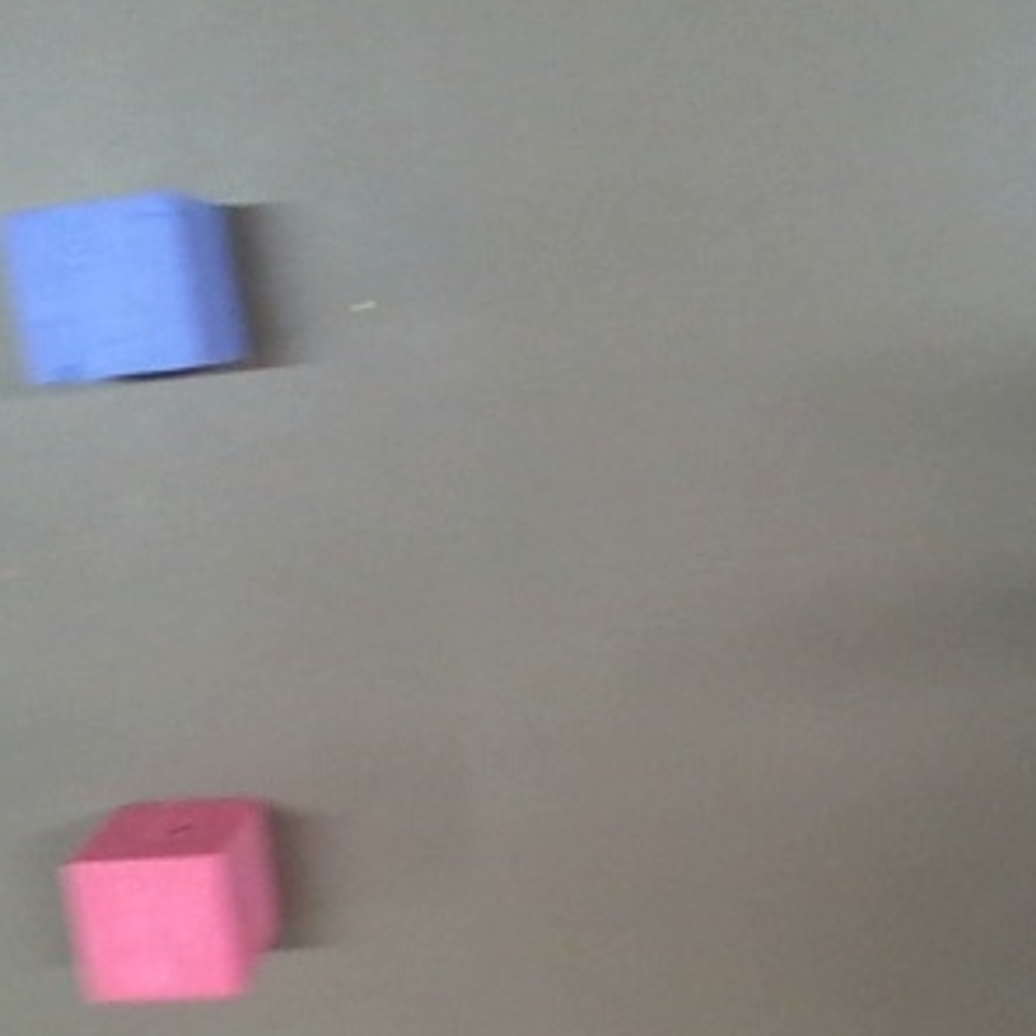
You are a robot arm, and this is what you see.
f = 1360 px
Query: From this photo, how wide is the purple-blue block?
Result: 7.7 centimetres
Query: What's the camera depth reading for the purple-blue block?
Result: 46.1 centimetres
